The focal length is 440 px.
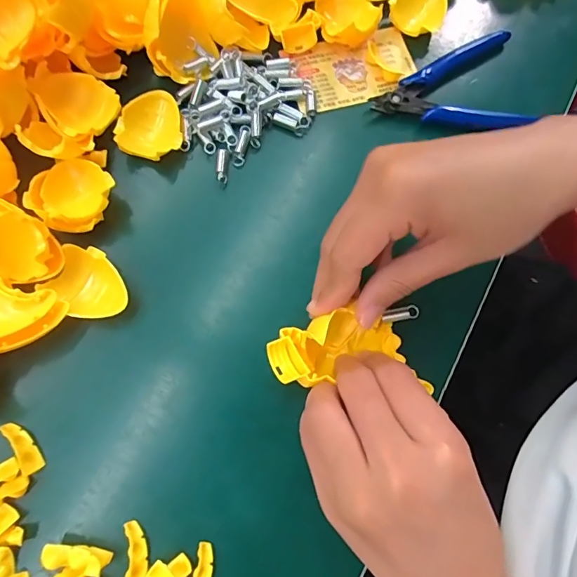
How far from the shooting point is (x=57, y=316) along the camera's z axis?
0.230 meters

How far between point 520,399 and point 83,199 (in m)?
0.327

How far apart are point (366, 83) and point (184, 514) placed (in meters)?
0.287

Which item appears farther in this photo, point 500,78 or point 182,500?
point 500,78

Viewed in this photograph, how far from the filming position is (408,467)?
17.0 centimetres

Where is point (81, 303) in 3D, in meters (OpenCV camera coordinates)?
(-0.111, 0.008, 0.239)

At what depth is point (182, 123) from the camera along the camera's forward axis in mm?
273

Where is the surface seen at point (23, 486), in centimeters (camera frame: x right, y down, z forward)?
(-13.0, 9.7, 21.8)

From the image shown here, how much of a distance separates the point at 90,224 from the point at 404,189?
0.563ft

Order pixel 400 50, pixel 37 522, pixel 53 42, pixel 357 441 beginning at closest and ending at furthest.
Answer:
pixel 357 441 < pixel 37 522 < pixel 53 42 < pixel 400 50

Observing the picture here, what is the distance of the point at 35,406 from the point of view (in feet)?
0.790

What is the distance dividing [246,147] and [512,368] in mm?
263

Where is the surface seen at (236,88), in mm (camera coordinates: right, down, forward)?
(-33, -127, 282)

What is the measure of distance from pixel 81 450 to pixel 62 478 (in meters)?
0.015

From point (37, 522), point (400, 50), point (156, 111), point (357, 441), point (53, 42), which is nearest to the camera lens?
point (357, 441)

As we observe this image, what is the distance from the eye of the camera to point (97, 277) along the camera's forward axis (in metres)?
0.245

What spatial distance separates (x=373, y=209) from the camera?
0.183 meters

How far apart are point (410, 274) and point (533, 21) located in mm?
260

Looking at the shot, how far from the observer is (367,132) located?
29.7cm

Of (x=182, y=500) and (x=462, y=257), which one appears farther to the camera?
(x=182, y=500)

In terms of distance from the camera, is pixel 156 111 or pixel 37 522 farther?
pixel 156 111

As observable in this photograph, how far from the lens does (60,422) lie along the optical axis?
23.7 centimetres

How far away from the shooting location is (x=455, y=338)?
0.858 feet
